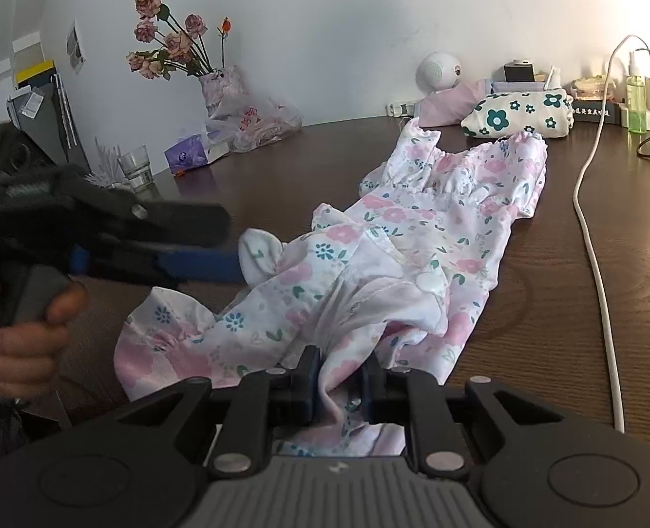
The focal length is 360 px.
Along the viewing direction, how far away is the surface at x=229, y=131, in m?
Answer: 0.88 meters
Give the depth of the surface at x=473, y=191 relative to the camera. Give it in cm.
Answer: 25 centimeters
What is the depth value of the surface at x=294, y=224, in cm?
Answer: 38 centimeters
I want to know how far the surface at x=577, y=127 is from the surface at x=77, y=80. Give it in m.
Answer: 3.08 meters
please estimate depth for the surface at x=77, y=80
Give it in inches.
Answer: 82 inches
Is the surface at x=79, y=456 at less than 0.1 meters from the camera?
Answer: Yep
